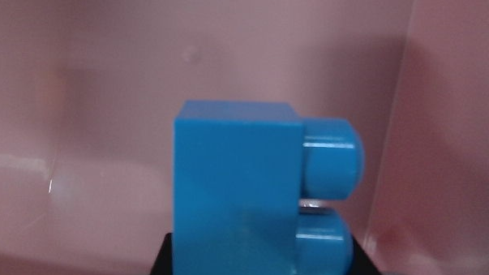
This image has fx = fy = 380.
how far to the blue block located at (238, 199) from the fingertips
66 mm
